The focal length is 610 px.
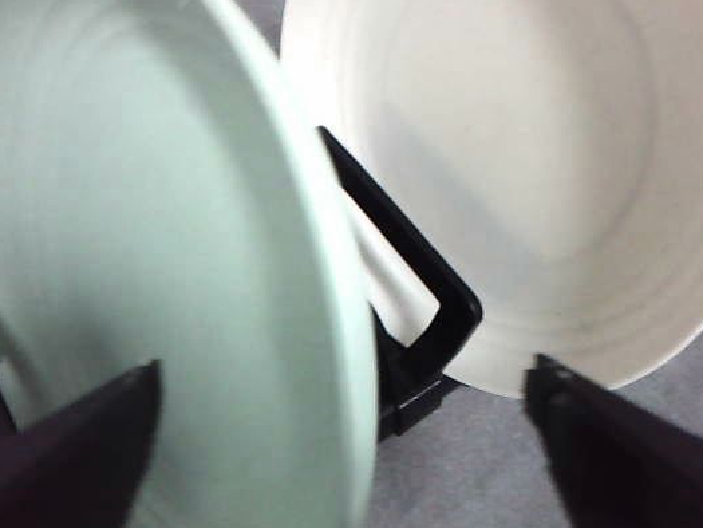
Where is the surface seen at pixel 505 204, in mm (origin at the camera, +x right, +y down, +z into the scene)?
(59, -23, 235)

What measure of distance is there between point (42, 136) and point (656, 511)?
7.95 inches

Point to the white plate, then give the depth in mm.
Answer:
(536, 160), 218 mm

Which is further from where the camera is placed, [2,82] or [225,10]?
[2,82]

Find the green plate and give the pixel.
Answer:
(149,253)

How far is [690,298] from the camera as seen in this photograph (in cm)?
17.2

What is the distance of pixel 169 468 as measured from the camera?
18.6 cm

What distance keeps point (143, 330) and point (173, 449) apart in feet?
0.12

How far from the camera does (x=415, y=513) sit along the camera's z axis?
25.9 cm

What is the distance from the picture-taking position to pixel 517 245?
0.23 m

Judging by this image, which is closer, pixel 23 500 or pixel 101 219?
pixel 23 500

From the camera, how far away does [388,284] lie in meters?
0.28

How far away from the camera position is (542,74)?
20.6 cm

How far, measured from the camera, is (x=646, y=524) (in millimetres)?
93

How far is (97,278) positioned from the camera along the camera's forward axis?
204 millimetres

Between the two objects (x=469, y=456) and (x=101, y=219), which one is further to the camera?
(x=469, y=456)

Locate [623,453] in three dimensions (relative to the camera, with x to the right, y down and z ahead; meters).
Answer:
(0.043, 0.030, 0.098)

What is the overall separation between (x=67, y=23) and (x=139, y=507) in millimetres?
148

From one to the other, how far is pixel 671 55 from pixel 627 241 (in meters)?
0.06
